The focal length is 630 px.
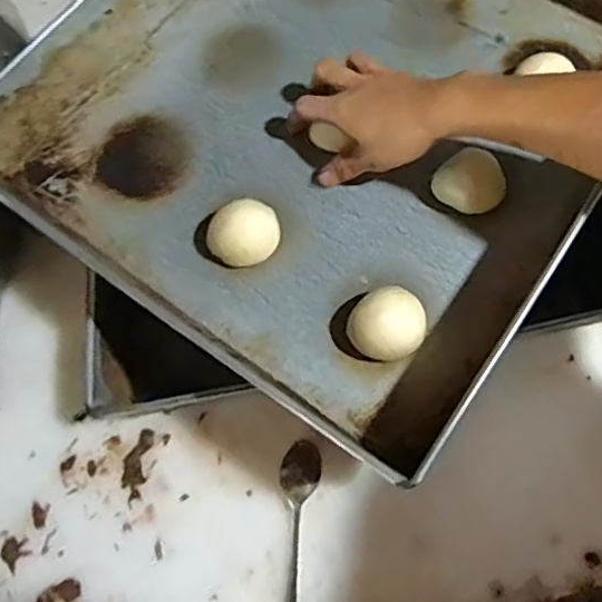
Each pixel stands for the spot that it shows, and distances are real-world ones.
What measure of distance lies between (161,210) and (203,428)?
0.172 metres

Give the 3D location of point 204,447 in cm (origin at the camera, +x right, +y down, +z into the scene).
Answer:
(-6.8, 10.7, 51.7)

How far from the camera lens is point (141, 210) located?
1.688 feet

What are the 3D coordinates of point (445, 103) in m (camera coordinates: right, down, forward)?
(0.092, -0.127, 0.380)

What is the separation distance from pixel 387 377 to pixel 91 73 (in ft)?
1.147

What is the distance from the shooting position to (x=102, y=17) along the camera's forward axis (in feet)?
1.684

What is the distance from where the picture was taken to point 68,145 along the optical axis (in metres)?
0.549

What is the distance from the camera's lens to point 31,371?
556 millimetres

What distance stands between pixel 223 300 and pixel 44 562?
225 mm

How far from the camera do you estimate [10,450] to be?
0.543 metres

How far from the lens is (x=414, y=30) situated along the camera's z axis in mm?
508

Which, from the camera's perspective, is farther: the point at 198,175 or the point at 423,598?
the point at 198,175

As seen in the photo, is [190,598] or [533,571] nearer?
[533,571]

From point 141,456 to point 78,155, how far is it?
244mm

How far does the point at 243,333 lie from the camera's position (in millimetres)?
464

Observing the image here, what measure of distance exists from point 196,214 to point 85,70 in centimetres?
15.8

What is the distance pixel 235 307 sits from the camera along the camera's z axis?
47.2 cm

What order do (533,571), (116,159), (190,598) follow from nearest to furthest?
(533,571) → (190,598) → (116,159)

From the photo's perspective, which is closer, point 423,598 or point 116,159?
point 423,598

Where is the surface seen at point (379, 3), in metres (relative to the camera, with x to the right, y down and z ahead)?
(0.068, -0.263, 0.523)

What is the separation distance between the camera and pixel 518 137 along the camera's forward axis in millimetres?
356

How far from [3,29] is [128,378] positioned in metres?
0.314

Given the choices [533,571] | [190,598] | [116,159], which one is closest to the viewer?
[533,571]
